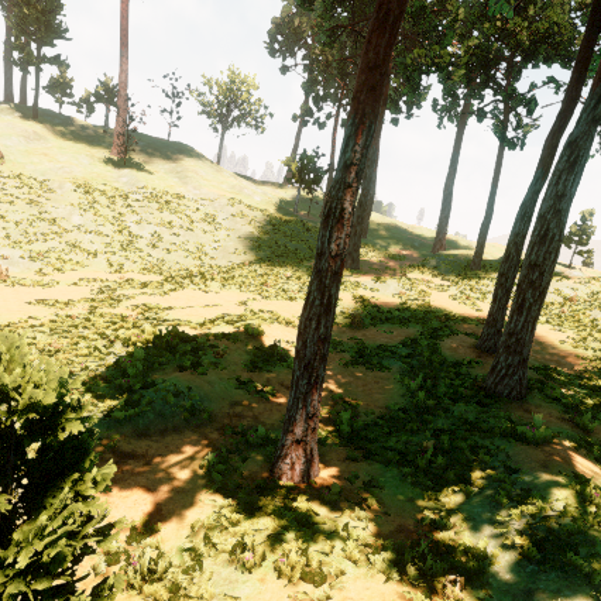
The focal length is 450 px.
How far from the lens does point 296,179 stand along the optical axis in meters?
39.6

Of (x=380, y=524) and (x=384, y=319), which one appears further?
(x=384, y=319)

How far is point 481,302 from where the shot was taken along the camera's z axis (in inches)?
968

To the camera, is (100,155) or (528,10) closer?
(528,10)

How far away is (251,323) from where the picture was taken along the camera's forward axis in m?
16.5

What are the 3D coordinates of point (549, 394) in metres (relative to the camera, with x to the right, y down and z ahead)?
(6.70, 2.54, 11.38)

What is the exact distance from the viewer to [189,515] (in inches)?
275

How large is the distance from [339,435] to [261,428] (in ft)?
6.00

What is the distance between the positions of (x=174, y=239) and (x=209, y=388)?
896 inches

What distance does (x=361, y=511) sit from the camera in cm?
695

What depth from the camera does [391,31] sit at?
6825 mm

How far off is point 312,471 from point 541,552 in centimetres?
388

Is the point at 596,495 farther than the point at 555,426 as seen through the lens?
No

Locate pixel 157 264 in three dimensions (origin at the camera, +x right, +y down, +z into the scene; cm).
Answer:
(-885, -212, 2968)

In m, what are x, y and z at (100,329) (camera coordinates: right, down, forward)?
(-6.59, 1.05, 15.78)

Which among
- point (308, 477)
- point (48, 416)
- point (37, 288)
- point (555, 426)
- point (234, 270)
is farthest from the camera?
point (234, 270)

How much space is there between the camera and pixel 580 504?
632 centimetres

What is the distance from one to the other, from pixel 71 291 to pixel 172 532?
63.4 ft

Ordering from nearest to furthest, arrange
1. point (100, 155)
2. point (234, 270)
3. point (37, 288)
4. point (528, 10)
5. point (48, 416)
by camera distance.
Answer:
1. point (48, 416)
2. point (37, 288)
3. point (234, 270)
4. point (528, 10)
5. point (100, 155)

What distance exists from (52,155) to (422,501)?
4108cm

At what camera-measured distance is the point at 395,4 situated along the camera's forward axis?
22.0 feet

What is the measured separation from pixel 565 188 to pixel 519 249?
4.39 metres

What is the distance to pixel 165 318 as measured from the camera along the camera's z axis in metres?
17.0
